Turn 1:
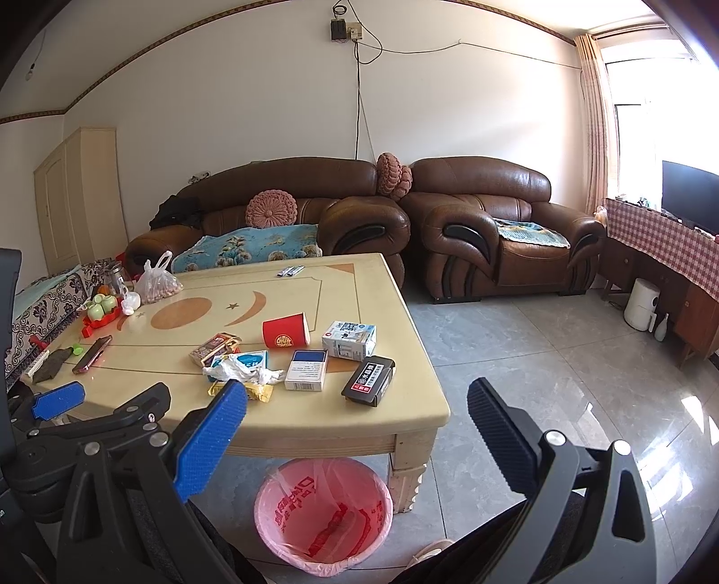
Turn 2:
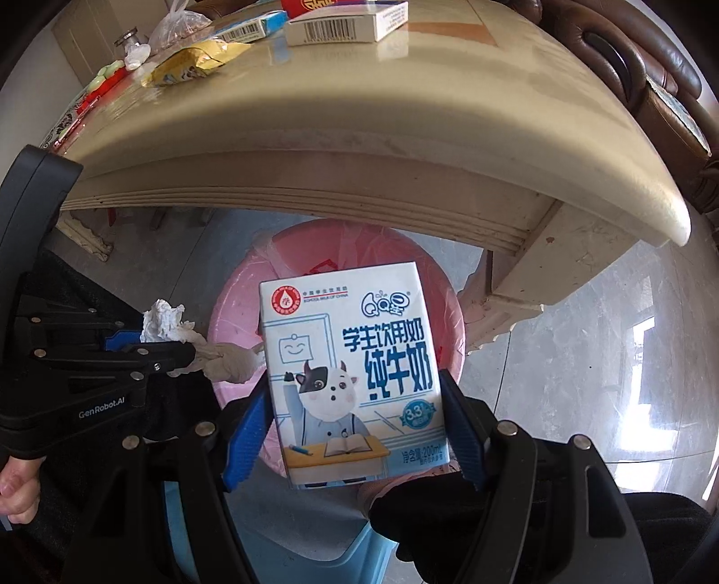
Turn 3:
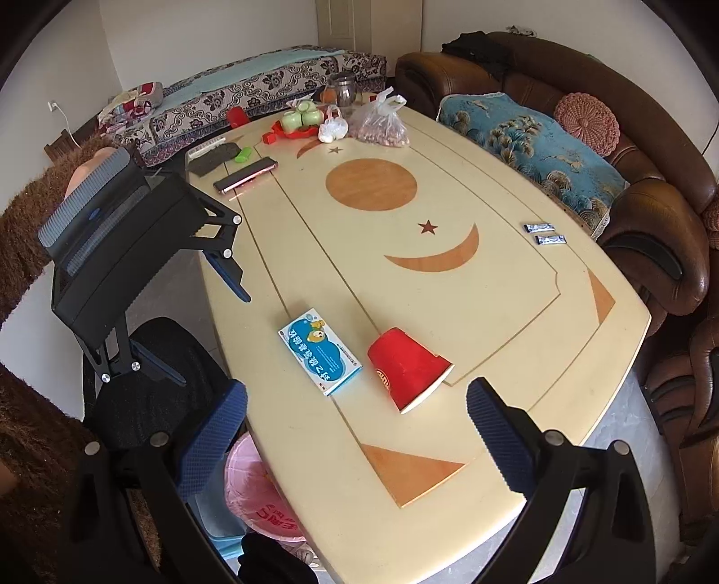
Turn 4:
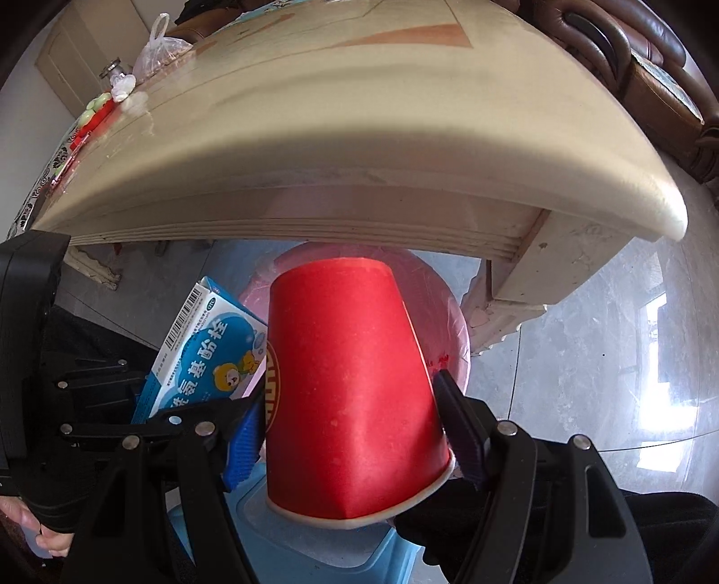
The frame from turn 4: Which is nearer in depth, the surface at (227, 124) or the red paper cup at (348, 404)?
The red paper cup at (348, 404).
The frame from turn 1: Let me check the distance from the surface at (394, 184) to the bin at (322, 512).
1.96 m.
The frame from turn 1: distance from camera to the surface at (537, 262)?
1.42 m.
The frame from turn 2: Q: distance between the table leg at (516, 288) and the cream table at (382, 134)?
0.17 m.
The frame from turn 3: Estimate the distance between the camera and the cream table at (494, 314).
0.39 m.
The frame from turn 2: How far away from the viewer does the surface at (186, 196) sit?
0.21 m.
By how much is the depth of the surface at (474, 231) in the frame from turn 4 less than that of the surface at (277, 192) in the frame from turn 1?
1.61 m.
